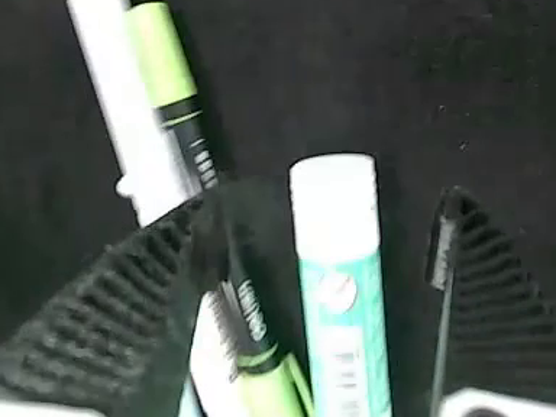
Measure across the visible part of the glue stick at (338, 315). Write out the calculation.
Actual span ≈ 1.9 cm
Edges: (305, 318), (384, 313)
Span in pixels = sqrt((384 - 305)^2 + (318 - 313)^2) = 79 px
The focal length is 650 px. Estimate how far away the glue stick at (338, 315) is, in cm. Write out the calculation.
Distance = focal length * actual span / span in pixels = 650 * 1.9 / 79 = 15.6 cm
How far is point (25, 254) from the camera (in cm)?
18.0
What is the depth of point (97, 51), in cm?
16.2
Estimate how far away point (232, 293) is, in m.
0.16
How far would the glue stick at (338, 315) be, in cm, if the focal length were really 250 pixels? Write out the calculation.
Distance = focal length * actual span / span in pixels = 250 * 1.9 / 79 = 6.0 cm
